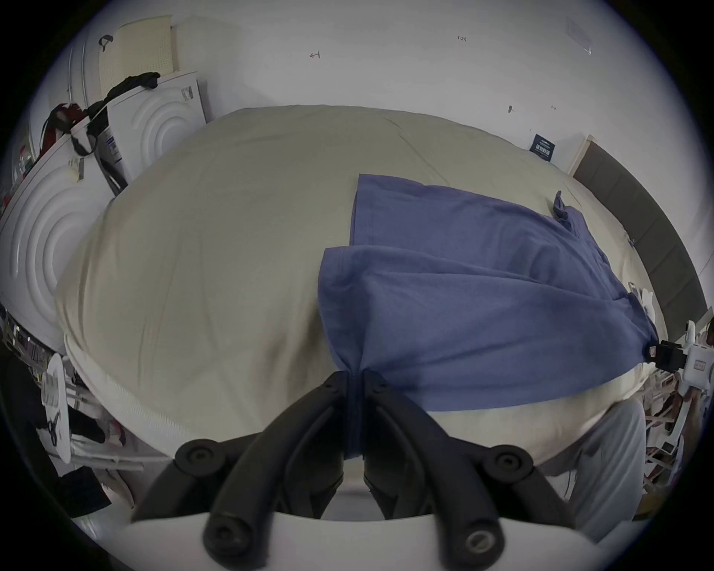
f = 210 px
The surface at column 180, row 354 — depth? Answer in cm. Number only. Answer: 14.5
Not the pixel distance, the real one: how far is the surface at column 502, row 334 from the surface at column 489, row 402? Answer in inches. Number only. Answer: 2.3
